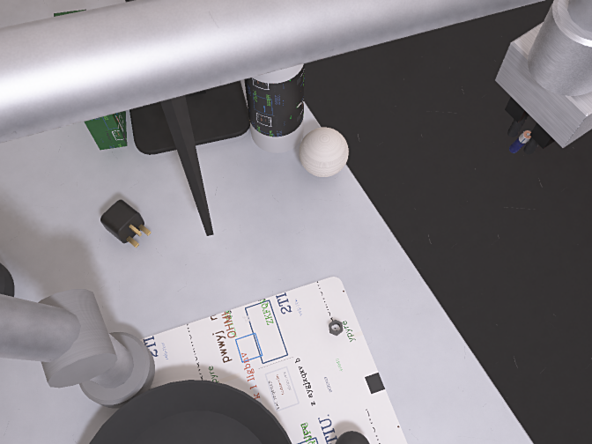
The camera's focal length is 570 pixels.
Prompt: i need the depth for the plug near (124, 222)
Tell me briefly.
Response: 71.2 centimetres, roughly.

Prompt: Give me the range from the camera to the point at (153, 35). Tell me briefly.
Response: It's about 25.4 centimetres away.

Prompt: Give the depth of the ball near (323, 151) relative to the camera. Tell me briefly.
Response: I'd estimate 73.1 centimetres.

